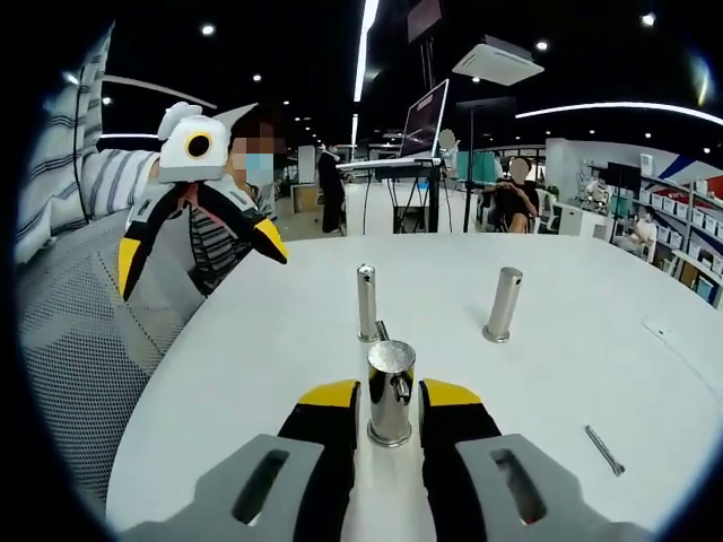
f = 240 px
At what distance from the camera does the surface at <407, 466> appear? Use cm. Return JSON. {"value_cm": 9.6}
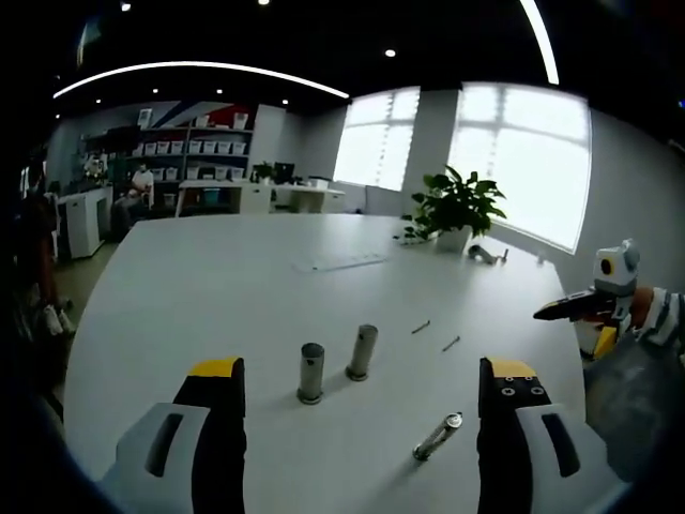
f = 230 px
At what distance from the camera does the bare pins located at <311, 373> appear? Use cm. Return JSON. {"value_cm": 16.8}
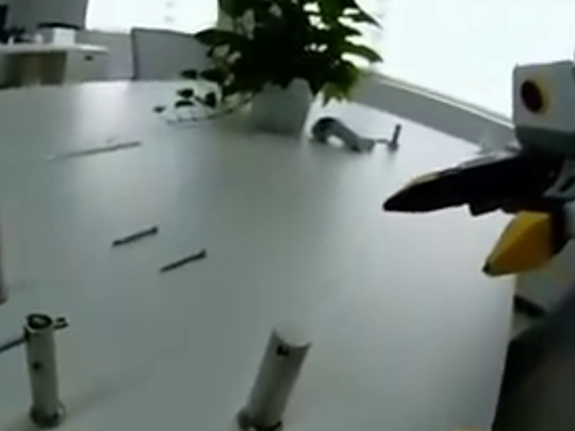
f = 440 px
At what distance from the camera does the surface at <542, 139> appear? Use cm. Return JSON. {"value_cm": 28.2}
